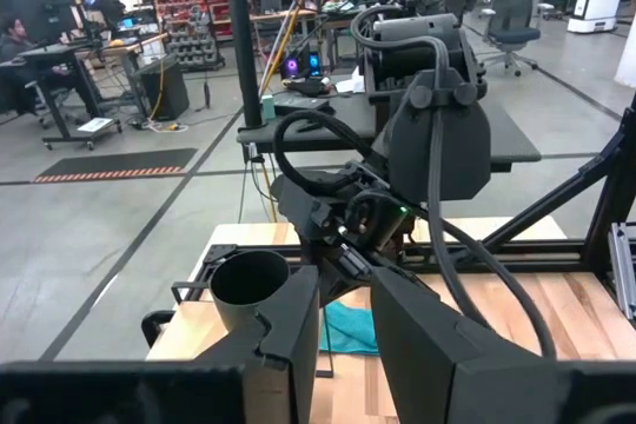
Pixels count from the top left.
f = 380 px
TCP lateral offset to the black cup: 72 mm to the left
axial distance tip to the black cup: 253 mm
